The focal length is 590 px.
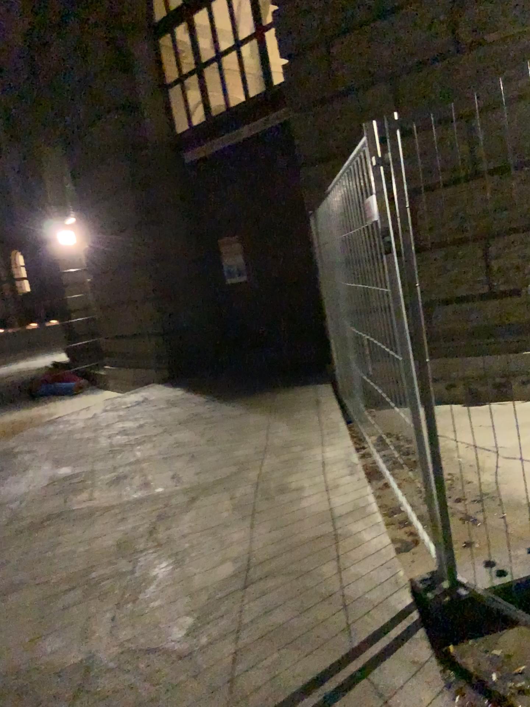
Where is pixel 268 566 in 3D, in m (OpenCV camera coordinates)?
(0.02, 1.05, 2.79)

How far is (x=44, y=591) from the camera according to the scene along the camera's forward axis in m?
2.94

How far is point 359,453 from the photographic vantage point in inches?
157

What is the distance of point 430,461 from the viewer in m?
2.31

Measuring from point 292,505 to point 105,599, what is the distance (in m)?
1.14

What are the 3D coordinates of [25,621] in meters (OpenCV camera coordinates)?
(-1.10, 1.27, 2.71)

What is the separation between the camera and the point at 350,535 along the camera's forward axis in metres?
2.95

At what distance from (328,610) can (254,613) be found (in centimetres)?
31

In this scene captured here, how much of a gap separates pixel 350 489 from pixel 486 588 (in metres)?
1.34

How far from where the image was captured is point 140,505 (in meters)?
3.76

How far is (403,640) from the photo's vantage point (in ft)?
7.07

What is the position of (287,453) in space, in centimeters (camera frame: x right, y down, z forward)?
(17, 78, 426)

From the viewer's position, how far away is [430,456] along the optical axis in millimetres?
2305

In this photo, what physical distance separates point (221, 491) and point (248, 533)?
0.64m

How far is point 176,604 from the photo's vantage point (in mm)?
2617

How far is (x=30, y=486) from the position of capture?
452 cm
